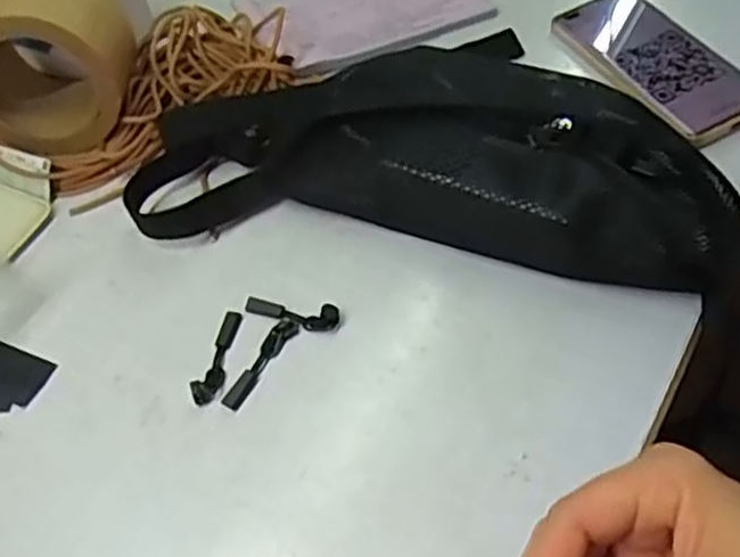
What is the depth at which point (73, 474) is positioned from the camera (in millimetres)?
401

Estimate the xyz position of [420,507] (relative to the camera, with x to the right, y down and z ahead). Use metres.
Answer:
(0.025, 0.113, 0.375)

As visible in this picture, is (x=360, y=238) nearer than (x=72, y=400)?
No

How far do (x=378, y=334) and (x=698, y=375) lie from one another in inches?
8.97

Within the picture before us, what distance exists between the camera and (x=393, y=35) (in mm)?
596

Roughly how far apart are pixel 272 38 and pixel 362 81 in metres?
0.108

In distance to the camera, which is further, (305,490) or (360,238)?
(360,238)

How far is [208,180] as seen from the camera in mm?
526

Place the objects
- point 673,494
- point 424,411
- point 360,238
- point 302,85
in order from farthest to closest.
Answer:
1. point 302,85
2. point 360,238
3. point 424,411
4. point 673,494

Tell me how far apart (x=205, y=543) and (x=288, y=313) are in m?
0.137

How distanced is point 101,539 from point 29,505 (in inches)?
1.81

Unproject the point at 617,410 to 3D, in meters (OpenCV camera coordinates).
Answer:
(0.131, 0.070, 0.400)

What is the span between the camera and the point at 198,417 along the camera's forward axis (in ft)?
1.364

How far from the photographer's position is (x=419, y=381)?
0.419m

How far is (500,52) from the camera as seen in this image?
1.890 feet

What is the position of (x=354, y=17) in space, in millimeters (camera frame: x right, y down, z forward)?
(-12, -210, 607)

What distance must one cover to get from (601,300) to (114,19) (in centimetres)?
37.7

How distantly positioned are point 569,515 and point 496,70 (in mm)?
332

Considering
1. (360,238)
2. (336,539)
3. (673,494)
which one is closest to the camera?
(673,494)

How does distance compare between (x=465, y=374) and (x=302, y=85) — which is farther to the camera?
(x=302, y=85)

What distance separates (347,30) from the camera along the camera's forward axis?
60.3 centimetres

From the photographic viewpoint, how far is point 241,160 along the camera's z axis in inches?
20.52

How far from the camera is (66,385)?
435mm
